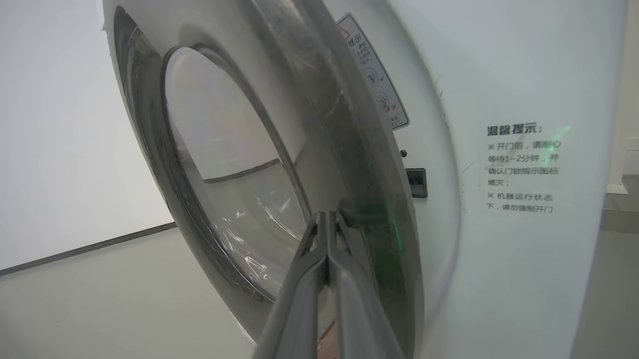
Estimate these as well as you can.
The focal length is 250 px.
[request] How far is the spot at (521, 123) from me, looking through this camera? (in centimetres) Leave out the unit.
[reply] 10.3
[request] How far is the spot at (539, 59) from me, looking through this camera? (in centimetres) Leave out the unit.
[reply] 9.1
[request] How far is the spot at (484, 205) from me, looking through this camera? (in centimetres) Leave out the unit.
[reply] 12.6
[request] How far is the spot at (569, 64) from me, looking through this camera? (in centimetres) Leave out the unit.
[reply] 8.6
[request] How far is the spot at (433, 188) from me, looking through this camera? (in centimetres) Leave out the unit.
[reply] 15.4
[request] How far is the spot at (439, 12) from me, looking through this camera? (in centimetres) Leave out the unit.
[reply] 10.6
